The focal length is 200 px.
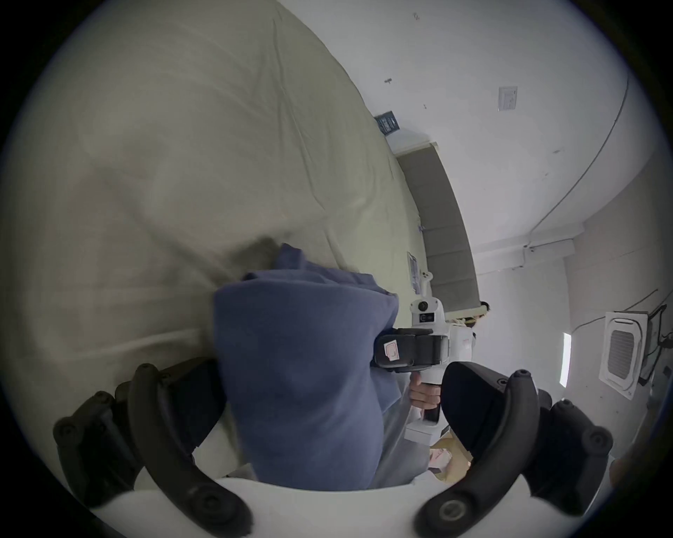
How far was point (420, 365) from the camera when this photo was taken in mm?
179

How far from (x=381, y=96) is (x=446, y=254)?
3.230ft

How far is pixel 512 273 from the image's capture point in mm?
3908

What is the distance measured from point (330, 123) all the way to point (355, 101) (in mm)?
451

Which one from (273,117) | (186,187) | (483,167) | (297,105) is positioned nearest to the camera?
(186,187)

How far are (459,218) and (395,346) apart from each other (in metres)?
1.109

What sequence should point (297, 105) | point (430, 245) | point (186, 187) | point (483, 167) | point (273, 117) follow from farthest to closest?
point (483, 167) > point (430, 245) > point (297, 105) > point (273, 117) > point (186, 187)

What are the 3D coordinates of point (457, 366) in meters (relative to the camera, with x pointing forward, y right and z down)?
(0.077, 0.058, 0.047)

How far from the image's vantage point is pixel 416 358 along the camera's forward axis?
17.9cm

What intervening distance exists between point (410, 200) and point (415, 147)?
0.559 m

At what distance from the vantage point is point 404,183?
1.072m

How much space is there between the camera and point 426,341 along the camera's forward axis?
0.183 m

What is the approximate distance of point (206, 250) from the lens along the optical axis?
0.086 metres

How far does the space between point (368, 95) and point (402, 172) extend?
0.533 meters

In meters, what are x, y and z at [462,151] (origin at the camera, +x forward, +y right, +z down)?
(1.226, 1.027, -0.973)

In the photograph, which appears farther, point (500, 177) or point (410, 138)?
point (500, 177)

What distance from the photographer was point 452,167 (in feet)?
4.733

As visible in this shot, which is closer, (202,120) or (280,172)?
(202,120)

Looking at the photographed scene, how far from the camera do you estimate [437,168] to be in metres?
1.094

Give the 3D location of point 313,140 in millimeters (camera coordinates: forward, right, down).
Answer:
(201, -28, -152)

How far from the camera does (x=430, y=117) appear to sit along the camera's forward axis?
958 millimetres

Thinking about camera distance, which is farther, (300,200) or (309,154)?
(309,154)

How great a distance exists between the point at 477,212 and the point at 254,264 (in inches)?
121.10
